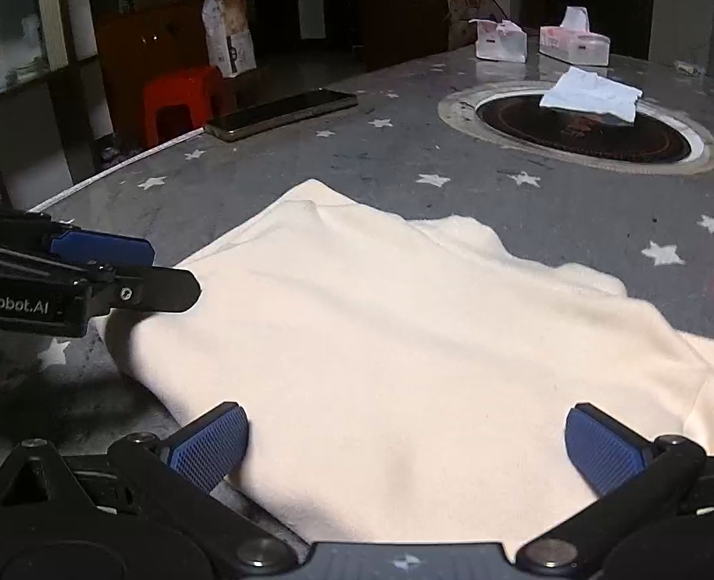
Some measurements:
### The red stool near <180, 103> and pixel <306, 266>: which one is nearer to the camera?
pixel <306, 266>

### How far is pixel <636, 52> from where the picture was taken?
374.0 cm

### How far away from the viewer does pixel <677, 414> sit?
13.2 cm

### Depth check: is pixel <313, 377> in front of pixel <175, 492> from the camera's point of view? (yes/no)
no

### Compute the norm of the vector from pixel <306, 266> to the red stool near <180, 103>.
194.0 cm

### I'd like the distance from the camera to pixel <278, 362>.
16.2 cm

### what is distance between pixel <677, 414> and pixel <313, 377>
12.1 cm

### Depth reading at pixel <240, 399>?
14.9 cm

